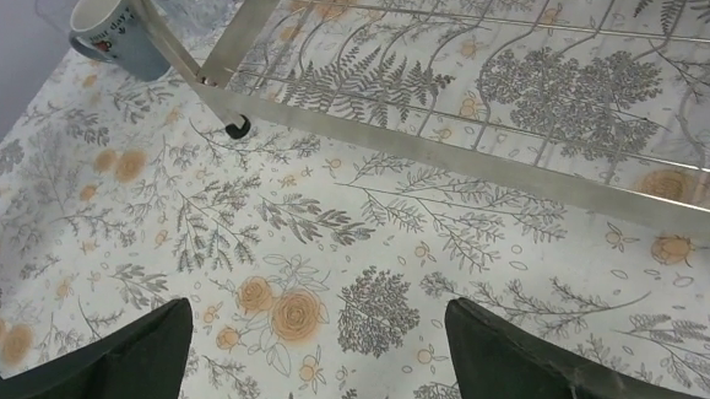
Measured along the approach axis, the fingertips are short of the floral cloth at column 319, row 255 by 147 mm.
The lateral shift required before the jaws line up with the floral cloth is 2 mm to the left.
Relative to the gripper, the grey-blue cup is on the left.
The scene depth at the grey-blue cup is 455 mm.
